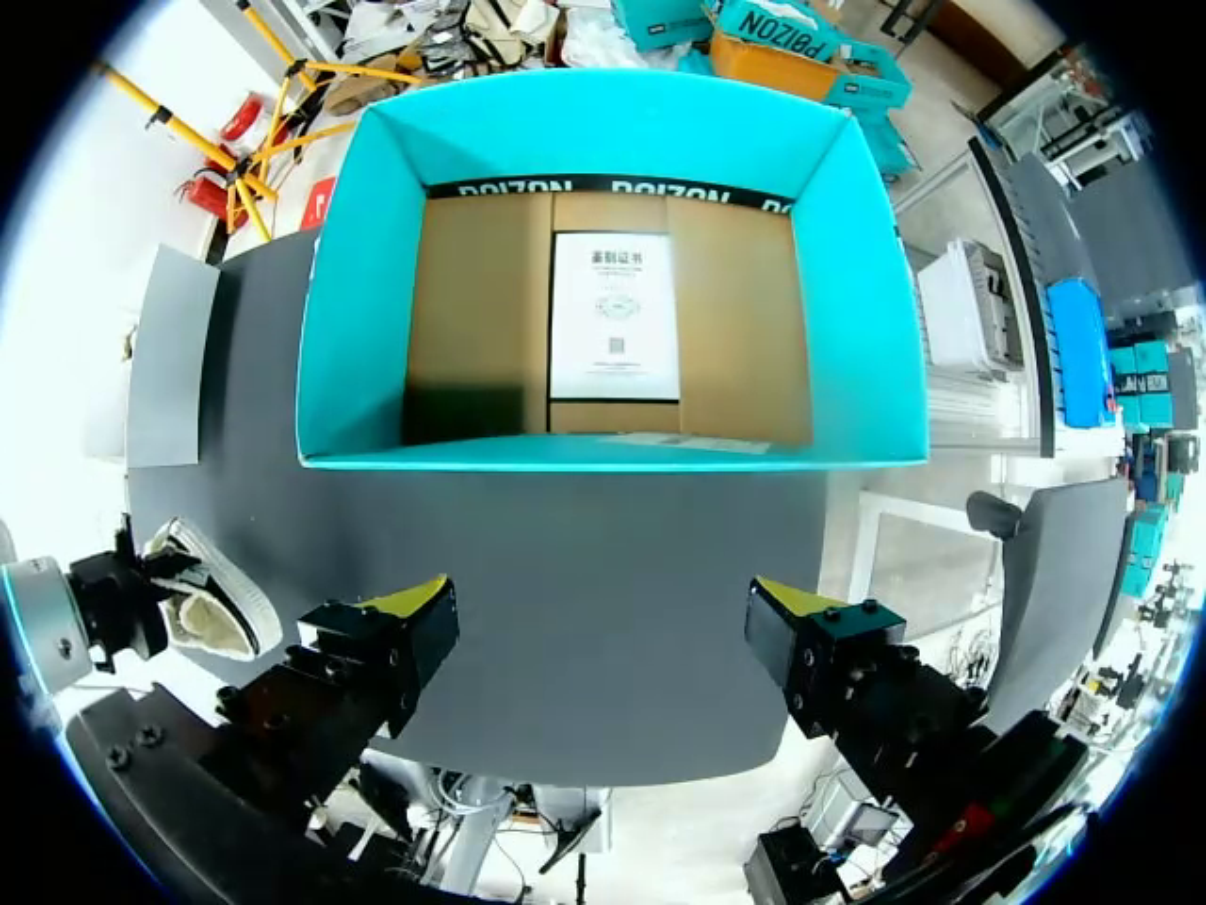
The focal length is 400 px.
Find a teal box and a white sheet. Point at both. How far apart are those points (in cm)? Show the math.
Teal box: at (360, 283), depth ≈ 24.4 cm
White sheet: at (613, 313), depth ≈ 34.7 cm
Difference across the image ≈ 19.5 cm
Depth difference = 34.7 - 24.4 = 10.3 cm
Distance = √(difference across the image² + depth difference²) = √(19.5² + 10.3²) = 22.1 cm
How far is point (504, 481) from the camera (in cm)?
34.8
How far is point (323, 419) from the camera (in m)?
0.214
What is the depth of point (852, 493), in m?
0.866
